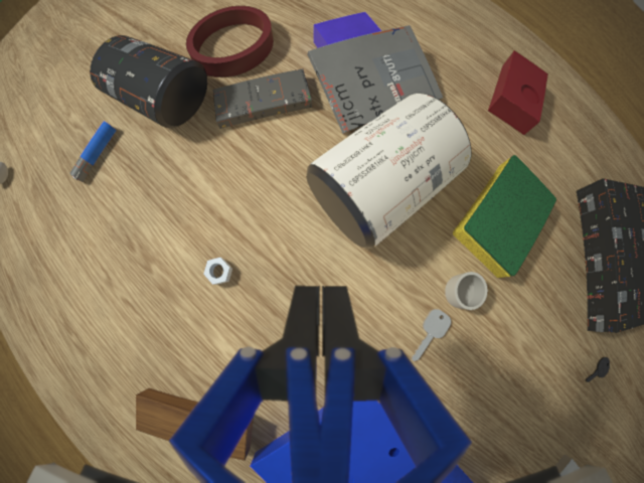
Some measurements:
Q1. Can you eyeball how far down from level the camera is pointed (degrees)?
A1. 80

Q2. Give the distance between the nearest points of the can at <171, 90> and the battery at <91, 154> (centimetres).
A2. 2.5

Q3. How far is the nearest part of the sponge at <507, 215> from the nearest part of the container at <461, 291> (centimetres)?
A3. 1.8

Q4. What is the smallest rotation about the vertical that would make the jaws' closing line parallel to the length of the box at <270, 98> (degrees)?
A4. 14

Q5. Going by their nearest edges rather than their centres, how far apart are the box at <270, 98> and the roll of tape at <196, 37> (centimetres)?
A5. 2.2

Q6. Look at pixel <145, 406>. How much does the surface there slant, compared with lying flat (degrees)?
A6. 0

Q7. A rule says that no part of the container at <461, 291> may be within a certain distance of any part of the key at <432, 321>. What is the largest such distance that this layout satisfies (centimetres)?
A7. 0.9

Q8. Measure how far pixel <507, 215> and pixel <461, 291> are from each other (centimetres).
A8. 7.5

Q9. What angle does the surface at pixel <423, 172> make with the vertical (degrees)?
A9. 55

